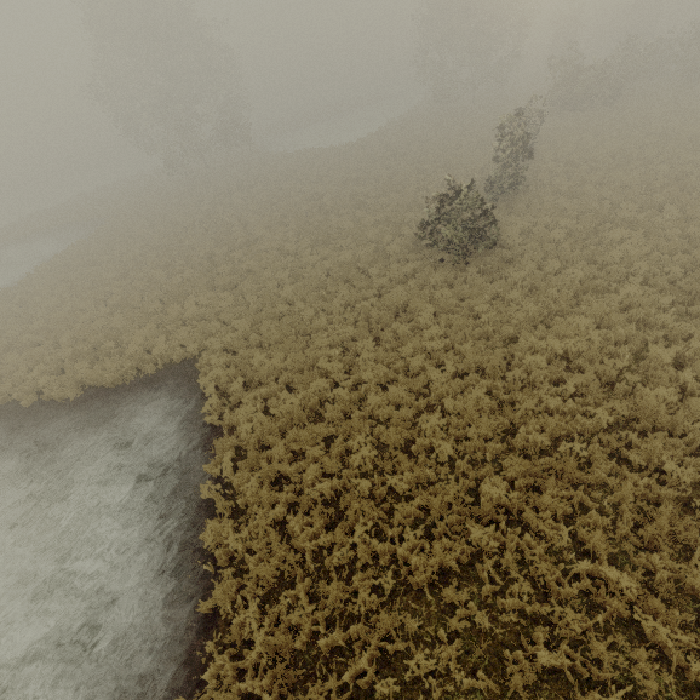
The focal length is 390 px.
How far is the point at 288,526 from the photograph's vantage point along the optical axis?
791 cm

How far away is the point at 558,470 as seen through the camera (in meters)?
7.49

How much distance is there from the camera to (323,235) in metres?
20.2

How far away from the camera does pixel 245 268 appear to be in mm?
20208

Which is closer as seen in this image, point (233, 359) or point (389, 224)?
point (233, 359)

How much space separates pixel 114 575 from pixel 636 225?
19310mm

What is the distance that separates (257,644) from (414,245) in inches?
636

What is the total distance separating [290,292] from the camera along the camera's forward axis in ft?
53.0

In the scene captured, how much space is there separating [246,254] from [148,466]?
12.7 m

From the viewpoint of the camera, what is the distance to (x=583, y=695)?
5.23 m

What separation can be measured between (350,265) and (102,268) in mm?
17452

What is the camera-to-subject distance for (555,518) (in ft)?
23.5

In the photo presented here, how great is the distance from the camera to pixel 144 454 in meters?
11.3

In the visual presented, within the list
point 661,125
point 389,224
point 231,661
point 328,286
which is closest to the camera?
point 231,661

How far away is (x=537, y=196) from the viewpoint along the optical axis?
63.1 ft

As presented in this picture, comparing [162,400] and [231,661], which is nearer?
[231,661]

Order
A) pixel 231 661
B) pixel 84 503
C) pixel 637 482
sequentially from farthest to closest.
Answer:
pixel 84 503
pixel 637 482
pixel 231 661

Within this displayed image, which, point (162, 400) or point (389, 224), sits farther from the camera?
point (389, 224)
